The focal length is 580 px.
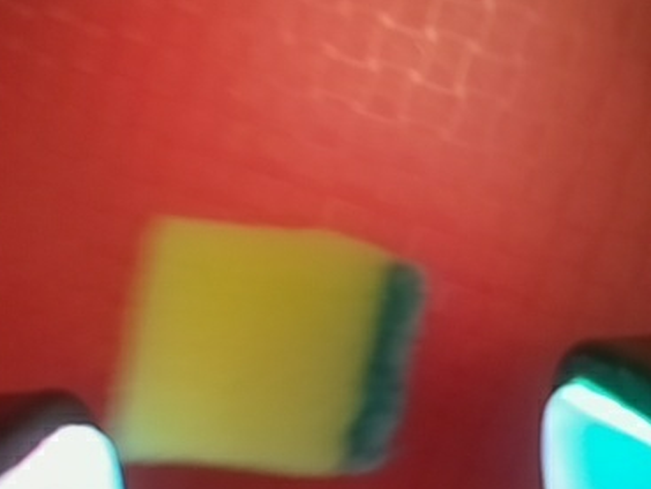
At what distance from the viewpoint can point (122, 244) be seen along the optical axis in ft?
0.409

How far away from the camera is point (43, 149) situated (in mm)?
125

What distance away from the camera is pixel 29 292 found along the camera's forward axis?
0.127m

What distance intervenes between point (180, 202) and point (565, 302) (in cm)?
8.2

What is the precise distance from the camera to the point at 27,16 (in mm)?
123

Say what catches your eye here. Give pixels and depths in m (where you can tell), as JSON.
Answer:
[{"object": "green sponge", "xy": [265, 348]}, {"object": "red plastic tray", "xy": [510, 57], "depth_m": 0.116}]

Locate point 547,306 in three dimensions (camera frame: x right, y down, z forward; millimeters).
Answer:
(46, 13, 118)

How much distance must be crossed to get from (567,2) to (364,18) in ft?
0.136

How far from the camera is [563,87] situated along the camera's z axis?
115 mm

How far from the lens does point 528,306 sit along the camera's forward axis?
0.390ft

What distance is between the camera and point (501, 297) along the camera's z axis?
0.391 feet

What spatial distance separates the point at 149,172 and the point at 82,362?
4.4cm

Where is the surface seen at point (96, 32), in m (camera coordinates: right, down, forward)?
(-0.049, -0.045, 0.122)

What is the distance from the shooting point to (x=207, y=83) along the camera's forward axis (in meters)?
0.121

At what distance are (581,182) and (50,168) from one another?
112 millimetres
